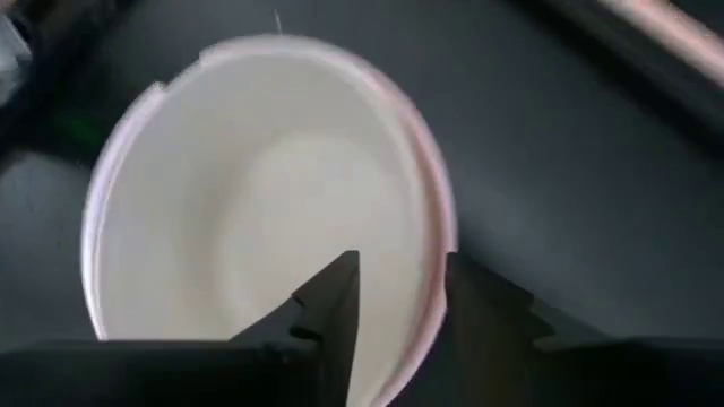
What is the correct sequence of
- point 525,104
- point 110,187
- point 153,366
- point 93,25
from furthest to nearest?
point 93,25, point 525,104, point 110,187, point 153,366

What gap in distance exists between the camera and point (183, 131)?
19.6 centimetres

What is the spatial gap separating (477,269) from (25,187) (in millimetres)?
476

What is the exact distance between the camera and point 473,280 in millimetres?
84

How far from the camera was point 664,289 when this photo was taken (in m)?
0.217

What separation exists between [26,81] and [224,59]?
29.8cm

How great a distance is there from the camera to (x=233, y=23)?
12.66 inches

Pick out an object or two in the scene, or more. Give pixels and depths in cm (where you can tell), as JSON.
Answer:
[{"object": "pink bowl", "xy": [434, 226]}, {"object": "cream bowl", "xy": [260, 193], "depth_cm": 21.9}]

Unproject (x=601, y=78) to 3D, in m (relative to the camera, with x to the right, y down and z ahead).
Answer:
(0.159, -0.084, 0.242)

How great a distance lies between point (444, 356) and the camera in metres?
0.245

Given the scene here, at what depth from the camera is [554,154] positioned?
0.244 meters

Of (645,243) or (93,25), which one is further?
(93,25)

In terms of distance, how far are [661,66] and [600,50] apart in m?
0.036

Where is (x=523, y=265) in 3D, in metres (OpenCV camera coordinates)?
(0.105, 0.039, 0.240)

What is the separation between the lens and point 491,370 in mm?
75

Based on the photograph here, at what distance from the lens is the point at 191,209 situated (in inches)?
8.40

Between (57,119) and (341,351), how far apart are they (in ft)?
1.463

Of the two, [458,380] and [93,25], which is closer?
[458,380]
